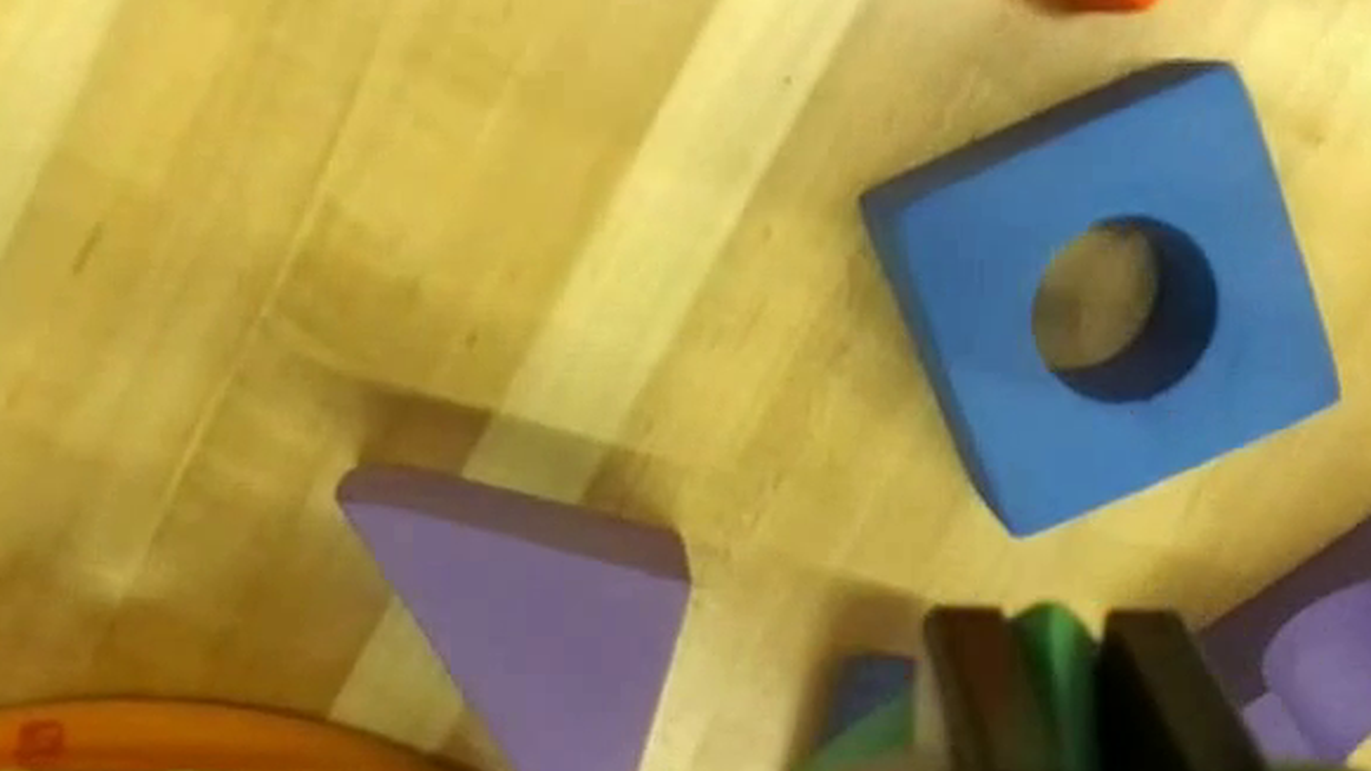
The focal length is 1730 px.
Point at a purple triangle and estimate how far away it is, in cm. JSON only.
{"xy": [536, 585], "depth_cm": 36.2}
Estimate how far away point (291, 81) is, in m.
0.360
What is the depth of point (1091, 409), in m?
0.364
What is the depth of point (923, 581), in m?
0.404
